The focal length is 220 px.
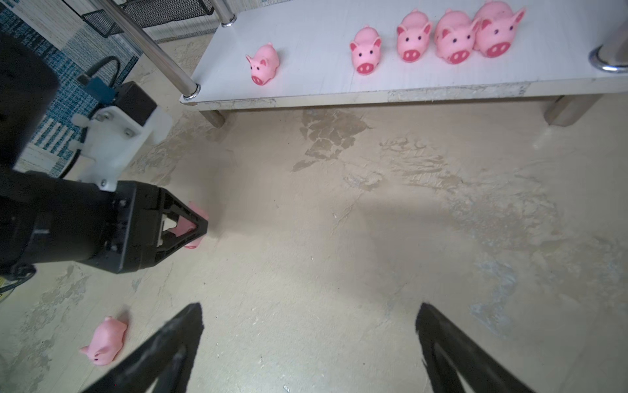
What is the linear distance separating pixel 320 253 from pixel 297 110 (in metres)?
0.213

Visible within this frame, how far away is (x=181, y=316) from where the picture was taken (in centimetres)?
8.3

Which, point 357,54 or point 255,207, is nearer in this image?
point 357,54

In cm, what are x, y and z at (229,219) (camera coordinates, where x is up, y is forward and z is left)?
(-3.0, 30.5, 11.7)

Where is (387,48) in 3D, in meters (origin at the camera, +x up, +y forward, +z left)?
(0.160, 0.256, -0.085)

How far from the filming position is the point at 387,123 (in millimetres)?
294

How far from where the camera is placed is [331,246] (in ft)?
0.827

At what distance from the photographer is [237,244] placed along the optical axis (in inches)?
11.26

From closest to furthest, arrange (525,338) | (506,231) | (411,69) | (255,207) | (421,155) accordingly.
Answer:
(525,338) < (506,231) < (411,69) < (421,155) < (255,207)

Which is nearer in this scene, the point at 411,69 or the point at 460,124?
the point at 411,69

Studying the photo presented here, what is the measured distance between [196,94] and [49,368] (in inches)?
15.84

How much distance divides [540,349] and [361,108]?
28.9 cm

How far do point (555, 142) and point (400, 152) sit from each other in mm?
147

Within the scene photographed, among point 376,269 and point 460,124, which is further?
point 460,124

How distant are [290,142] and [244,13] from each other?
9.85 inches

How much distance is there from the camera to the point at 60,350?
0.978 feet

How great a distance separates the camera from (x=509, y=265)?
20.2cm

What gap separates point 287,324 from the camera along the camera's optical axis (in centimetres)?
23.3

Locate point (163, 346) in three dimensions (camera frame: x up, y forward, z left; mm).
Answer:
(-45, 71, 49)

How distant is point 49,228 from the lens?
13.9 cm

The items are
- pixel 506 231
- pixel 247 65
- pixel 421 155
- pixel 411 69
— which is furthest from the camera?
pixel 247 65

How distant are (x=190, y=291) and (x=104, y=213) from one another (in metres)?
0.150

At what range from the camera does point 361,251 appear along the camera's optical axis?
241mm
